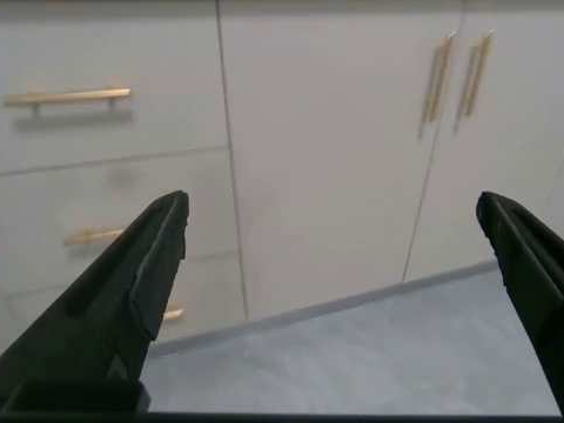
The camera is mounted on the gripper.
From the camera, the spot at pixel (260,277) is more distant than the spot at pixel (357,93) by 7.6 inches.
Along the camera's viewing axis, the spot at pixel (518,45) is 28.2 inches out.
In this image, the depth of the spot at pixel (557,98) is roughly 32.9 inches.
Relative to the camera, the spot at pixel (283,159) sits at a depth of 28.2 inches.
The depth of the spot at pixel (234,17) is 21.6 inches.
